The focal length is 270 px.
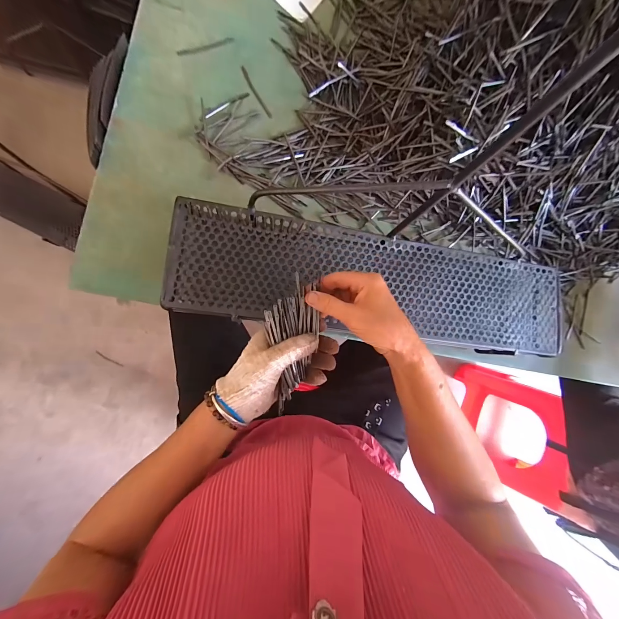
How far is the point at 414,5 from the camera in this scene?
52.9cm

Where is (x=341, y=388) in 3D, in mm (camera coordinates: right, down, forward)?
(76, 190, 656)

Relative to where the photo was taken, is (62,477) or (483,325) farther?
(62,477)

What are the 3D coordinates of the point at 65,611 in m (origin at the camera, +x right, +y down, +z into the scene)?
(-0.167, 0.207, 0.188)

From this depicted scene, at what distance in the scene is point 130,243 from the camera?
416 mm

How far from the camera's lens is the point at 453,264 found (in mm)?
419

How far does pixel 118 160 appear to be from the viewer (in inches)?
16.26

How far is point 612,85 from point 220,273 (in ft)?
1.963

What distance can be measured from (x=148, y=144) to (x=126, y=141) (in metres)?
0.030

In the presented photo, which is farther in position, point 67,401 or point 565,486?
point 67,401

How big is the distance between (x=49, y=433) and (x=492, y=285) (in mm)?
1351

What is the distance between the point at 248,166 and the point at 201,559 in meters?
0.499

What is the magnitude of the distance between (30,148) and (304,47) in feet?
3.831

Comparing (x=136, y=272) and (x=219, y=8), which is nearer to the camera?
(x=136, y=272)

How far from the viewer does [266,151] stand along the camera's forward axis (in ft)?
1.518

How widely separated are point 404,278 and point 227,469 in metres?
0.334

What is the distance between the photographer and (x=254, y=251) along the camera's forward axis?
367mm

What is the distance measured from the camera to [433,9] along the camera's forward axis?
0.528 meters

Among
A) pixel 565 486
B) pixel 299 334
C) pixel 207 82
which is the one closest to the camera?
pixel 299 334

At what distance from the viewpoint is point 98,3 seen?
817 millimetres

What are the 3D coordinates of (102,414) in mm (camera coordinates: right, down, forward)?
(-712, 362, 941)

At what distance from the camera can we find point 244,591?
0.190m

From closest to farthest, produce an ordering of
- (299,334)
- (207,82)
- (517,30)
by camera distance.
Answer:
(299,334) → (517,30) → (207,82)
